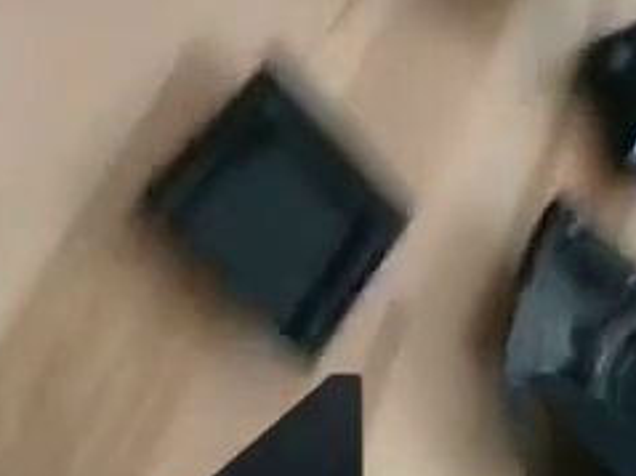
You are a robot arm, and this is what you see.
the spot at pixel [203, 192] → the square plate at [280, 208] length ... 23 millimeters.
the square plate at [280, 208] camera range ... 233 millimeters.
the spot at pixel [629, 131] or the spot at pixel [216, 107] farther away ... The spot at pixel [629, 131].
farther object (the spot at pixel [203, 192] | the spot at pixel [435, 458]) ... The spot at pixel [435, 458].
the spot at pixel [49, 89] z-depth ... 214 millimeters.
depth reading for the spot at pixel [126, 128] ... 223 millimeters.
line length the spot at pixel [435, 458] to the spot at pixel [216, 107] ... 120 millimeters.
